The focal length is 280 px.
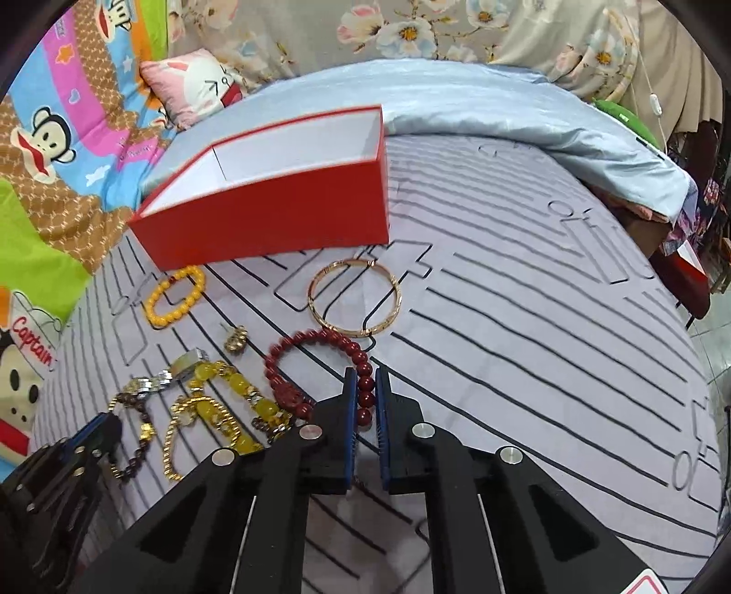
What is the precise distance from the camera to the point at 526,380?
0.414 ft

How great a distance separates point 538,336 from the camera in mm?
139

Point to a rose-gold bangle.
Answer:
(355, 297)

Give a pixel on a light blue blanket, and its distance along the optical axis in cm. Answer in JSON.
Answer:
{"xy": [502, 105], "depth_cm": 36.9}

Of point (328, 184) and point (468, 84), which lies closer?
point (328, 184)

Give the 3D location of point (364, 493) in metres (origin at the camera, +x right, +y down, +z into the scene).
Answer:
(-0.001, 0.082, 0.106)

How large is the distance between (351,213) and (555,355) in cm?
15.3

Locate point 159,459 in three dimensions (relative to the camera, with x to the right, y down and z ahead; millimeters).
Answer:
(-127, 93, 119)

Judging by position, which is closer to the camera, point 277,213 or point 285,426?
point 285,426

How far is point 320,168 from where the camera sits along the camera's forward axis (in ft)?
0.501

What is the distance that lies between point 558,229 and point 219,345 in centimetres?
27.1

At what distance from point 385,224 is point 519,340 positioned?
114mm

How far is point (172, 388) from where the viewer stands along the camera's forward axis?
0.493 feet

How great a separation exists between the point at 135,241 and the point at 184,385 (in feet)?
0.931

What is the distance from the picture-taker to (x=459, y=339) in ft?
0.483

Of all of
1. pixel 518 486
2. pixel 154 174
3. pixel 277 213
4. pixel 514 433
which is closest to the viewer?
pixel 518 486

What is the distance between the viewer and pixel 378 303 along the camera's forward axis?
170mm

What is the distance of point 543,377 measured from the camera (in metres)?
0.125

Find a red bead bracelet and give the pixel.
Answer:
[319, 341]

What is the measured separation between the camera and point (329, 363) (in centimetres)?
15.1

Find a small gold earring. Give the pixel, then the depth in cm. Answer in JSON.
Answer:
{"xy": [236, 341], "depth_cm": 16.0}
